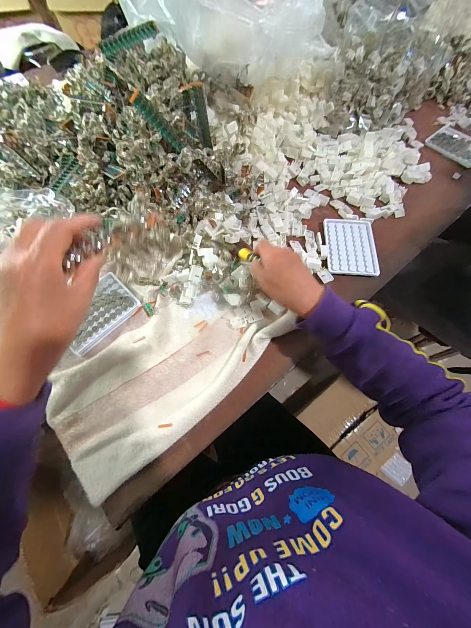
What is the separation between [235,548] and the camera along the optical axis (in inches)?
8.69

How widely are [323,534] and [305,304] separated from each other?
0.227 meters

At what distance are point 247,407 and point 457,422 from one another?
24.6 centimetres

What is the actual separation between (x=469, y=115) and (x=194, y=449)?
1.096 m

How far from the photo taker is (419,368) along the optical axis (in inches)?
11.29

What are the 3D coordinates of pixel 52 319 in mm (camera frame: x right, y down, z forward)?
(-142, 4, 187)

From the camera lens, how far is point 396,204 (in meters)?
0.522

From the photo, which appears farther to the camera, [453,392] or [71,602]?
[71,602]

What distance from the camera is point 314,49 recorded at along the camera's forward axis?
0.457m

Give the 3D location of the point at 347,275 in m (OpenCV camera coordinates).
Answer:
(0.214, -0.074, 0.458)

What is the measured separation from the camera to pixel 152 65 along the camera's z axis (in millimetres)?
474

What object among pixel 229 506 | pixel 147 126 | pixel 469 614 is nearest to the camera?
pixel 469 614

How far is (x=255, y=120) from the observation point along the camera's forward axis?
1.827ft

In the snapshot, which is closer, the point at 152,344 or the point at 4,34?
the point at 152,344

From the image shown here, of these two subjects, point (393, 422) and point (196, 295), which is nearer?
point (393, 422)

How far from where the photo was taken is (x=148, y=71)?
447 mm

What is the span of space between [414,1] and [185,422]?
3.746 ft

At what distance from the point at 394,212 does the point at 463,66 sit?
2.133 feet

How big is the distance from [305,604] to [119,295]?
1.413ft

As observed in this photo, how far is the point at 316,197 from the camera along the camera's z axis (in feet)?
1.754

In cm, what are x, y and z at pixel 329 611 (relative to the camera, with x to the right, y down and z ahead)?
(6.0, 18.9, 15.2)

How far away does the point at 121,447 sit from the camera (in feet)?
1.134

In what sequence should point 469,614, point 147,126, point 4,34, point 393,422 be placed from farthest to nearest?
point 4,34, point 147,126, point 393,422, point 469,614
